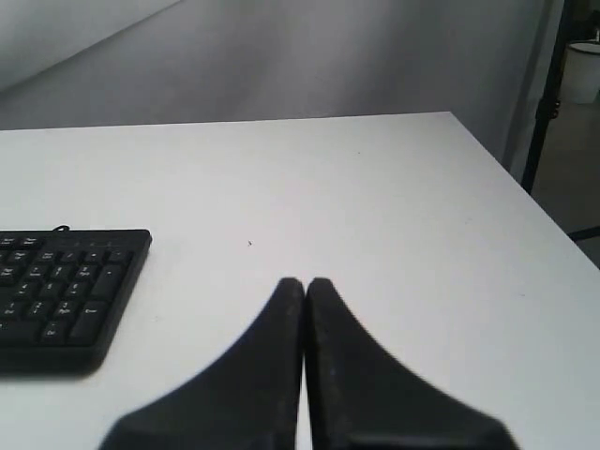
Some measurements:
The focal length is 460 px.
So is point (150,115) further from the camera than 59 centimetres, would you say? yep
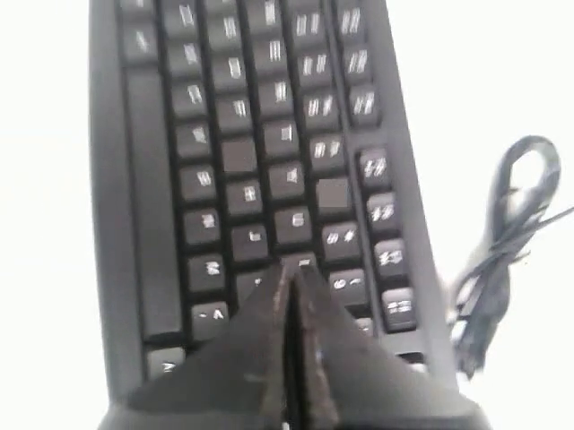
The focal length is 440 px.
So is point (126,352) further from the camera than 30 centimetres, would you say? nope
